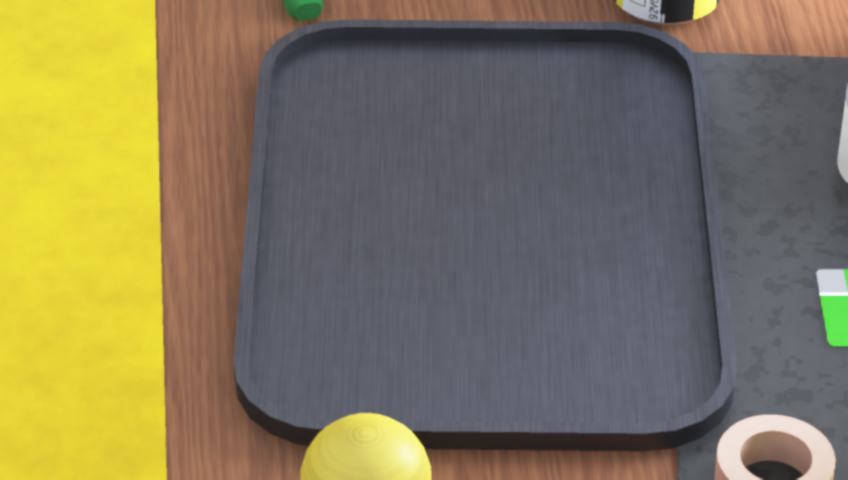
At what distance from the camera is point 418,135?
140.5 centimetres

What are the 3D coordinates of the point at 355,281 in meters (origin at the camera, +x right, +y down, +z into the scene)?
(-0.033, 0.020, 1.322)

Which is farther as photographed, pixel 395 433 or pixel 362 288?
pixel 362 288

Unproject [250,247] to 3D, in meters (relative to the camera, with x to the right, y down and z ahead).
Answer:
(-0.084, 0.004, 1.327)

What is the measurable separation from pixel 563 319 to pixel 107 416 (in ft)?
2.836

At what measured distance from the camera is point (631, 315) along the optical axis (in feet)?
4.281

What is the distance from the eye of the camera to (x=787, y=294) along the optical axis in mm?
1321

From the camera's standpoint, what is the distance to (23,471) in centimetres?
206.0

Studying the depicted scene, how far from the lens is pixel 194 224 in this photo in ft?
4.463

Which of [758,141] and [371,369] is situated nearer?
[371,369]

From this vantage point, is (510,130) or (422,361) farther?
(510,130)

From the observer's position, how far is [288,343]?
1289 millimetres

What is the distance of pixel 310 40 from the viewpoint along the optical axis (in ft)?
4.787

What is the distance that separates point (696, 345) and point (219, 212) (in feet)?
0.821

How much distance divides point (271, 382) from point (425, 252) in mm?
115

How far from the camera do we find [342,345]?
4.226 ft

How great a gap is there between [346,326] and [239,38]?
0.240 meters
